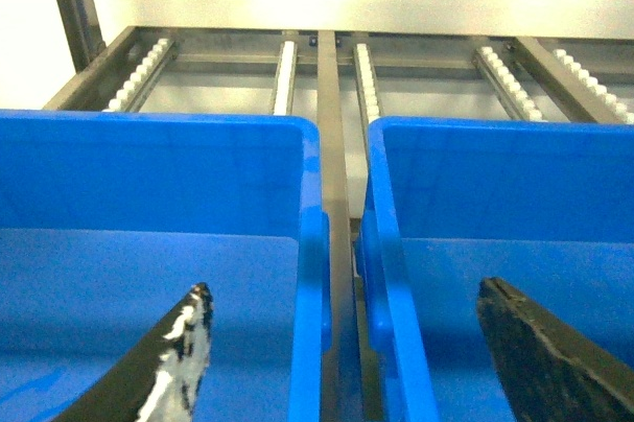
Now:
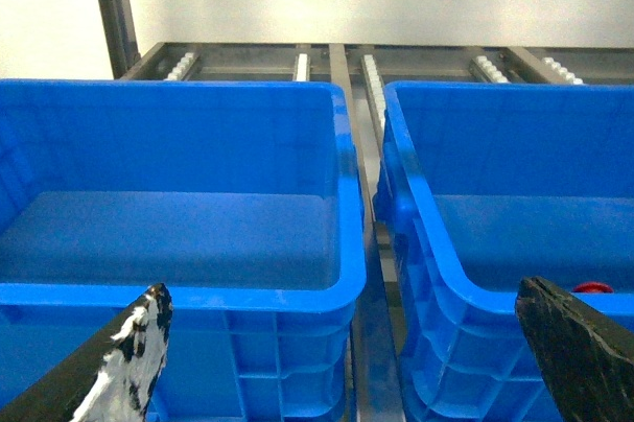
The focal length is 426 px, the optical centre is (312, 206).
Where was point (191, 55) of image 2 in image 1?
[165, 42]
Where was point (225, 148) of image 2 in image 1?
[181, 188]
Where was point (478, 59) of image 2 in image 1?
[483, 50]
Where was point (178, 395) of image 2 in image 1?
out of view
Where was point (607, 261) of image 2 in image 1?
[620, 330]
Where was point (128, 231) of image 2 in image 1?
[70, 283]
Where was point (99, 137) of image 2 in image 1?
[32, 173]
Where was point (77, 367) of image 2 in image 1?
on the gripper
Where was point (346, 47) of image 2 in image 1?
[337, 35]
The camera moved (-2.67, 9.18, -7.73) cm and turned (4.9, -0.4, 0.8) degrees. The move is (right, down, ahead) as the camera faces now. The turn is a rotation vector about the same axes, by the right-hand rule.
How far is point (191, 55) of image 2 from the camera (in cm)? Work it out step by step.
In image 1: (165, 42)
Lens distortion: small
With the camera's turn undone = (165, 42) rotated by (-4.9, 0.4, -0.8) degrees = (170, 85)
Shift in y = 85 − 55 = 30 px
Pixels from centre = 85 − 206 = -121 px
Depth = (focal length × move down − pixels from centre × move ahead) / shift = (426 × 9.18 − (-121) × (-7.73)) / 30 = (3910.68 − 935.33) / 30 = 2975.35 / 30 = 99.2 cm
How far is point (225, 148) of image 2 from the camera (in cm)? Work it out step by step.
In image 1: (181, 188)
Lens distortion: small
With the camera's turn undone = (181, 188) rotated by (-4.9, 0.4, -0.8) degrees = (184, 226)
Shift in y = 226 − 148 = 78 px
Pixels from centre = 226 − 206 = 20 px
Depth = (focal length × move down − pixels from centre × move ahead) / shift = (426 × 9.18 − 20 × (-7.73)) / 78 = (3910.68 − (-154.6)) / 78 = 4065.28 / 78 = 52.1 cm
